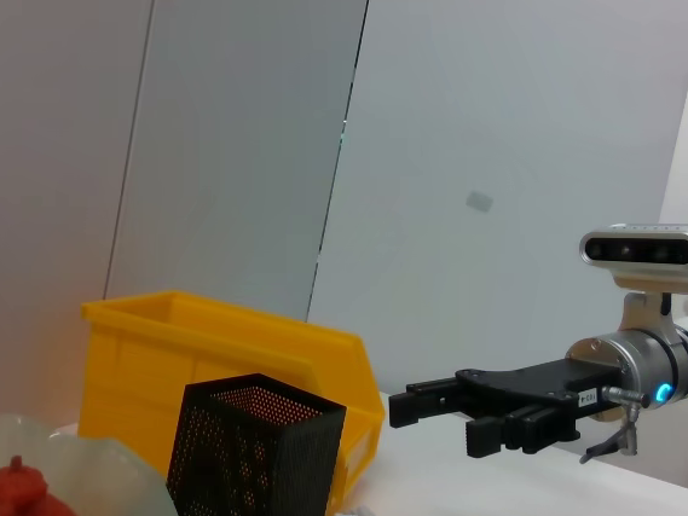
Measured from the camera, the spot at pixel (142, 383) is 53.4 cm away.
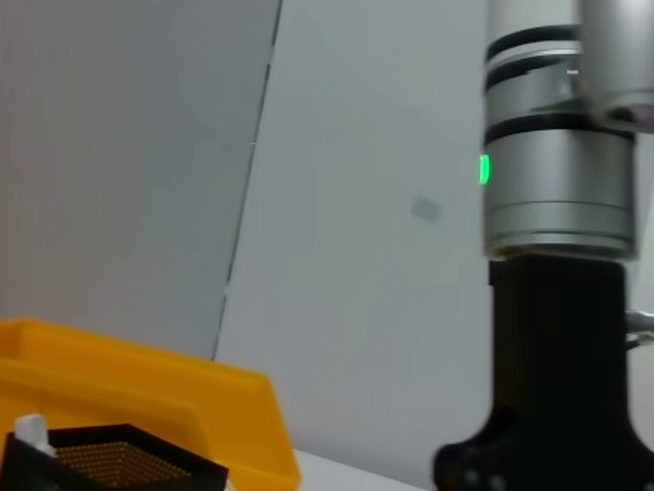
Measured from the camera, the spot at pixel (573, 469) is 29.8 cm away.
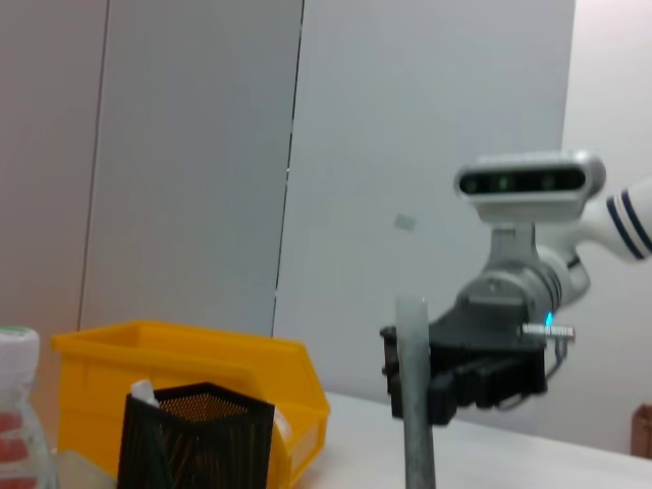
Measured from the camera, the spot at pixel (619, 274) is 253.4 cm away.
